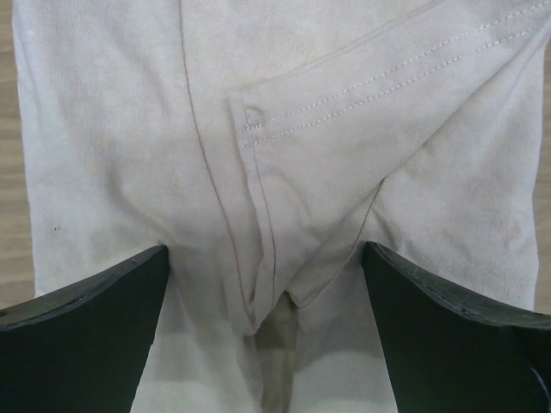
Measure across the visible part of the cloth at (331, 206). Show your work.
Actual span ≈ 22.3 cm
Opposite edges: (30, 206), (531, 206)
Span in the image = 531 − 30 = 501 px
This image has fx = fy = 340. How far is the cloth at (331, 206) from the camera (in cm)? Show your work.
Distance = focal length × actual span ÷ span in the image = 340 × 22.3 ÷ 501 = 15.1 cm
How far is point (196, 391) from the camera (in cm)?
15.4
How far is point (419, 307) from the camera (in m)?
0.093
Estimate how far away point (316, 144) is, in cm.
14.3
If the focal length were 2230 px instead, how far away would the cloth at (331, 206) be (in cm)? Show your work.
Distance = focal length × actual span ÷ span in the image = 2230 × 22.3 ÷ 501 = 99.3 cm
